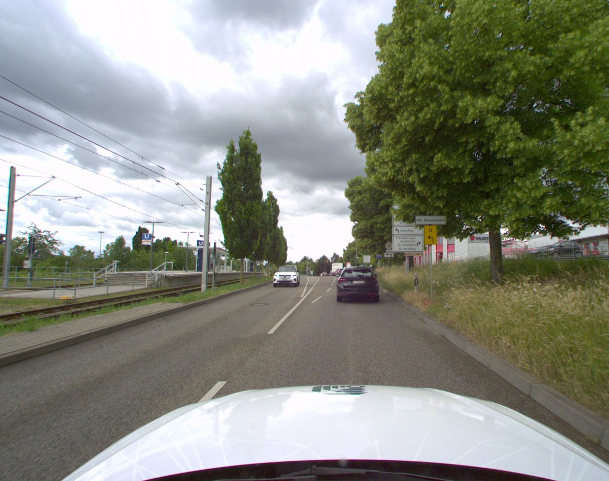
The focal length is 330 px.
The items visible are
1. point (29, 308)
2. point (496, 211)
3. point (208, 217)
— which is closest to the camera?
point (496, 211)

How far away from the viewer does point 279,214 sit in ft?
141

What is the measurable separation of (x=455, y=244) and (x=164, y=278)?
45376 mm

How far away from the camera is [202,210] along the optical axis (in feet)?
74.6

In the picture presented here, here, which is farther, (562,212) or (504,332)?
(562,212)

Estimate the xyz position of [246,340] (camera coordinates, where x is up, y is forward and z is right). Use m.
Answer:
(-1.98, 6.58, -1.13)

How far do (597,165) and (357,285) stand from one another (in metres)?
7.81

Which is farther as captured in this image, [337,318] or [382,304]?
[382,304]

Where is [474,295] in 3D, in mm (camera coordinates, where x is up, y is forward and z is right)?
(-1049, 5976, 3300)

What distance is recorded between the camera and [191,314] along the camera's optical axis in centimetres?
1048

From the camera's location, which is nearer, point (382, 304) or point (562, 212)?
point (562, 212)

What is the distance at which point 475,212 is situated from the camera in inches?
380

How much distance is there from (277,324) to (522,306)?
18.3 feet

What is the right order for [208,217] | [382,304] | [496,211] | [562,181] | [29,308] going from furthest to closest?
1. [208,217]
2. [29,308]
3. [382,304]
4. [496,211]
5. [562,181]

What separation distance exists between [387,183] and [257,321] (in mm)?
5717

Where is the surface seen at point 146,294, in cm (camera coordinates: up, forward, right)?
(-324, 2056, -944)

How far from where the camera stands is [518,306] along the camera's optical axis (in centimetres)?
428

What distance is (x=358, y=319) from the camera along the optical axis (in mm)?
8894

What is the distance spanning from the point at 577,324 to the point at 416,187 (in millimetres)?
6450

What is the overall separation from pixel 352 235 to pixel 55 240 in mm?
65828

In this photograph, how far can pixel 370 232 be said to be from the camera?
2521cm

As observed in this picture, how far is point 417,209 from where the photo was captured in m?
12.4

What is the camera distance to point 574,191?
23.4ft
